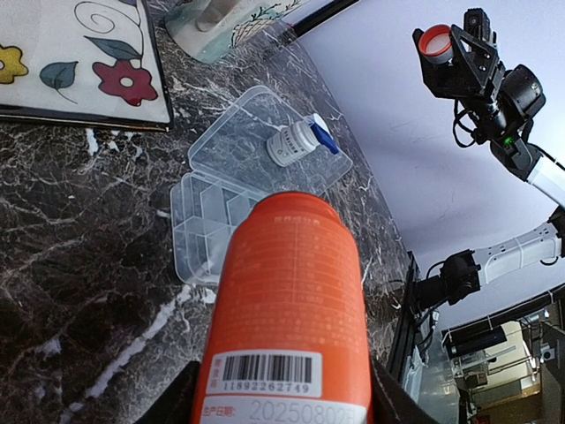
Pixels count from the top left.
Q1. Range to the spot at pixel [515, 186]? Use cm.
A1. The depth is 61.3 centimetres.

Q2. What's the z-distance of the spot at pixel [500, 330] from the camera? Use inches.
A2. It's 26.5 inches away.

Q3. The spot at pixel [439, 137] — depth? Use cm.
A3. Roughly 69.7 centimetres from the viewpoint.

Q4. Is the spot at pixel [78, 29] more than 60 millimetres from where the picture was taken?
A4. yep

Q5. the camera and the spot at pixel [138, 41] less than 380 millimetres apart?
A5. yep

